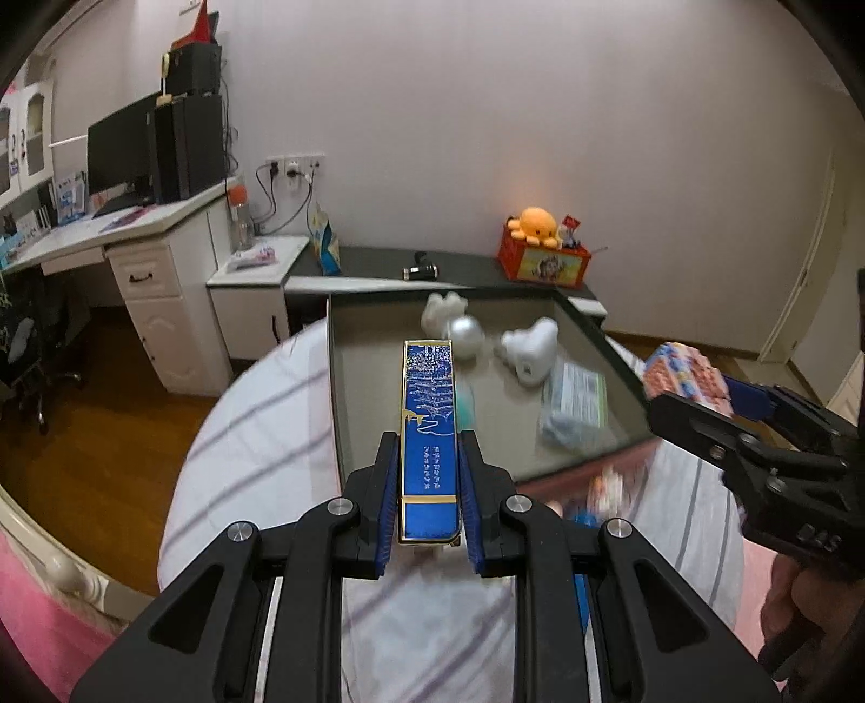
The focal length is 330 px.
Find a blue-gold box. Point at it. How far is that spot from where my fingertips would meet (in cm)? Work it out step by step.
Where the fingertips would meet: pixel (424, 442), depth ~ 13.1 cm
Blue-gold box: pixel (427, 438), depth ~ 11.2 cm
Forward = object depth - fingertip depth = 11.2 - 13.1 = -1.9 cm
Right of the fingertips ~ 0.1 cm
Down from the fingertips ~ -0.6 cm
Straight-line distance = sqrt(forward**2 + right**2 + down**2) = sqrt((-1.9)**2 + 0.1**2 + (-0.6)**2) = 2.0 cm
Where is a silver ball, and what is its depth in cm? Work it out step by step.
Position in the image: (464, 330)
Edge pixels: (455, 318), (474, 356)
Size in the image = sqrt((474 - 455)**2 + (356 - 318)**2) = 42 px
Real size ~ 4.3 cm
Depth = focal length * real size / size in the image = 330 * 4.3 / 42 = 33.8 cm
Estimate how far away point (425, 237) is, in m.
1.298
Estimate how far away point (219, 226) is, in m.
0.985
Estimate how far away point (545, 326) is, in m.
0.321
